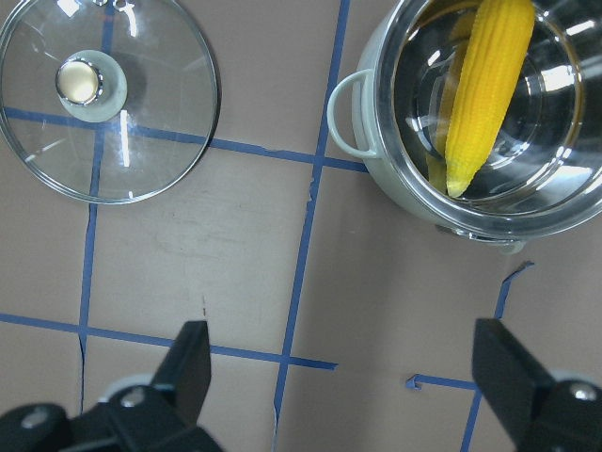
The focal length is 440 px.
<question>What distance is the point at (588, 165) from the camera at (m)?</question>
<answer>0.379 meters.</answer>
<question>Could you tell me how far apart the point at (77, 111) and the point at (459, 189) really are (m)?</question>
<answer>0.359 meters.</answer>
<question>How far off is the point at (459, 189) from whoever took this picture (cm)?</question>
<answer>40.6 centimeters.</answer>
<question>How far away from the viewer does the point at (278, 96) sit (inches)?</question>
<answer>17.6 inches.</answer>
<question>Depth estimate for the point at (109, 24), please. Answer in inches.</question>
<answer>17.0 inches.</answer>
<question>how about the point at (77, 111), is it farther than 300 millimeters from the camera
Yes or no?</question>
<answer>Yes.</answer>
